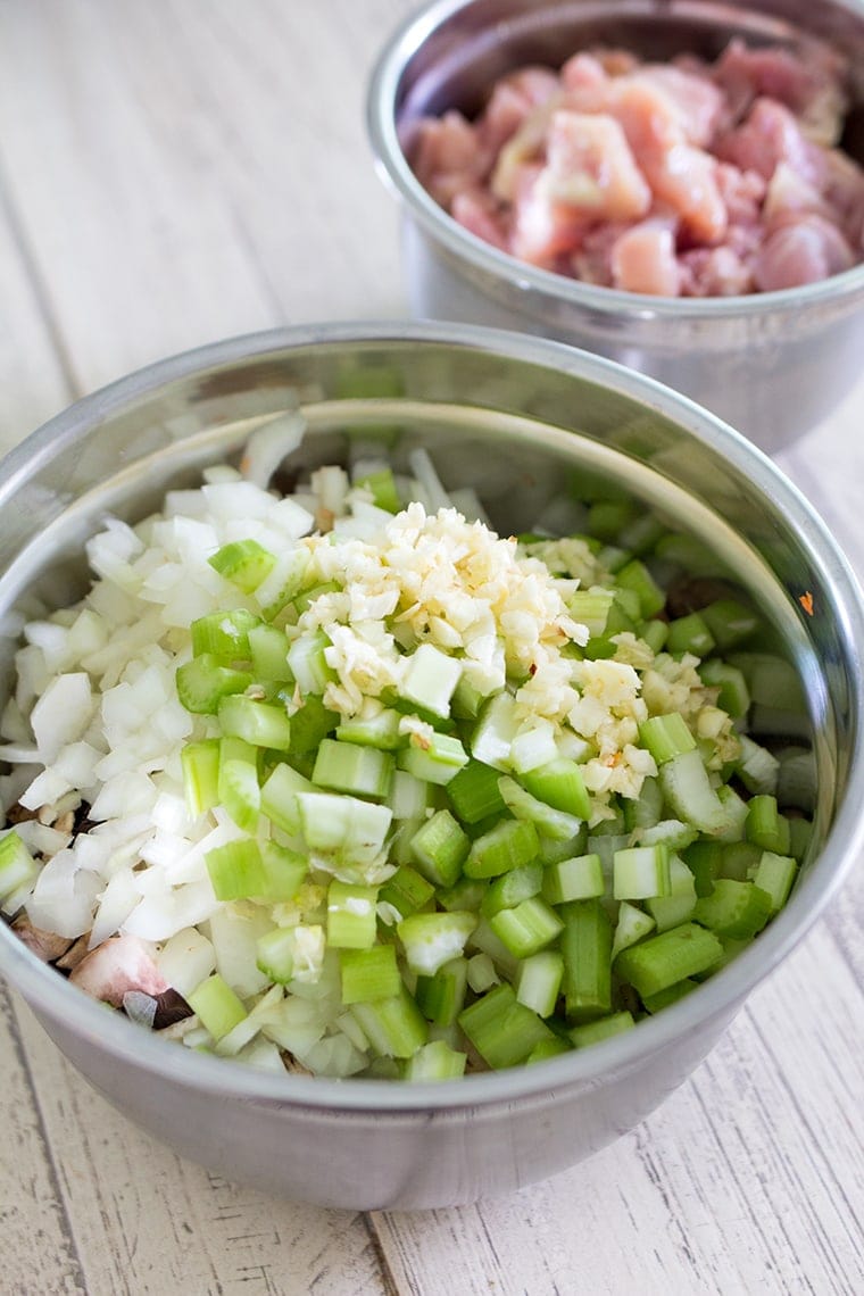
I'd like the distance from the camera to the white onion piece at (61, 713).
Roughly 42.6 centimeters.

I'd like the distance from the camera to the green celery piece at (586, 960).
Roughly 39.8 centimeters.

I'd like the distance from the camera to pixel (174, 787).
Roughly 41.0 centimeters.

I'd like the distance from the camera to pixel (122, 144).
Roughly 60.0 centimeters.

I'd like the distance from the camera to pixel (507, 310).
Roughly 48.5 centimeters.

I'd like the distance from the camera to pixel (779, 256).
Roughly 50.9 centimeters.

